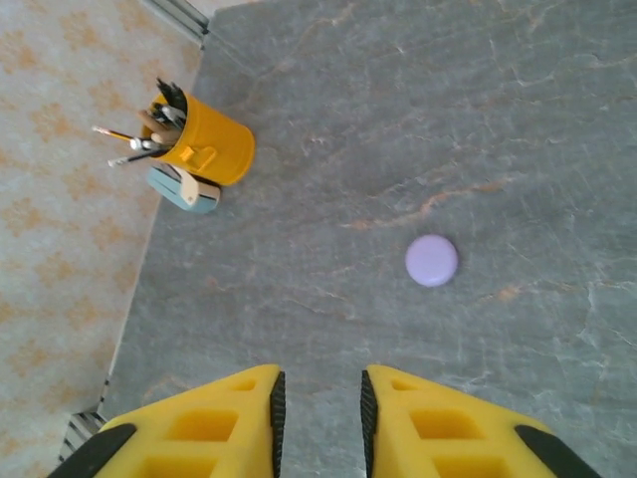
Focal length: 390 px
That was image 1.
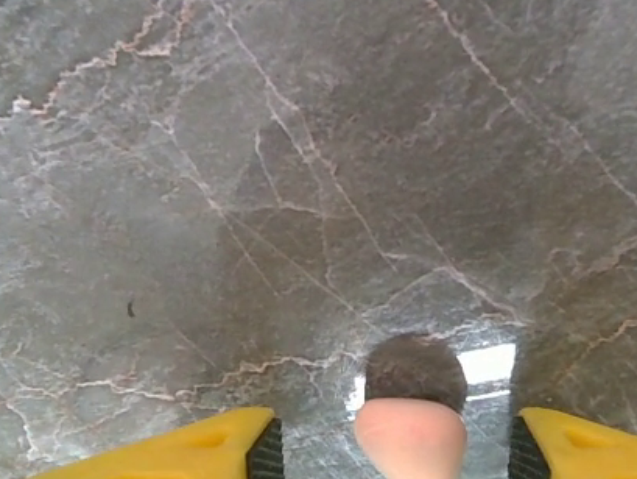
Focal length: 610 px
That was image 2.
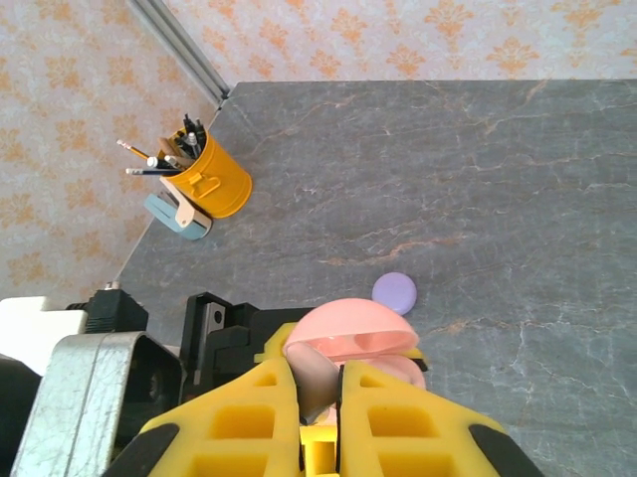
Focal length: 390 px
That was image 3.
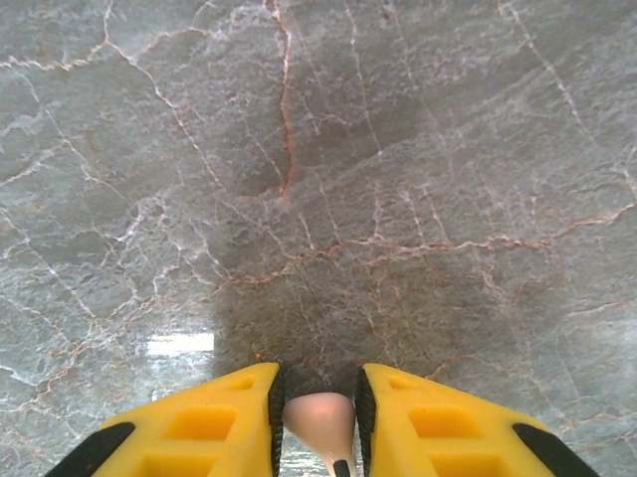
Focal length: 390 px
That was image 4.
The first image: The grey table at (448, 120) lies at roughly 15.8 in from the camera.
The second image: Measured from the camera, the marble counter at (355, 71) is 2.9 in away.
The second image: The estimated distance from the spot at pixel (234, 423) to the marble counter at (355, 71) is 1.9 in.
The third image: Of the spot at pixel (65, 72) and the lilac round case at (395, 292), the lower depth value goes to the lilac round case at (395, 292).
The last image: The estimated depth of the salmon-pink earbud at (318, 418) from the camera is 3.4 in.
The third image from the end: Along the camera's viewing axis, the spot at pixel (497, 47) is 2.7 in out.
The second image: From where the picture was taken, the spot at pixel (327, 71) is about 3.0 in away.
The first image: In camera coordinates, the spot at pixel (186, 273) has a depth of 22.7 in.
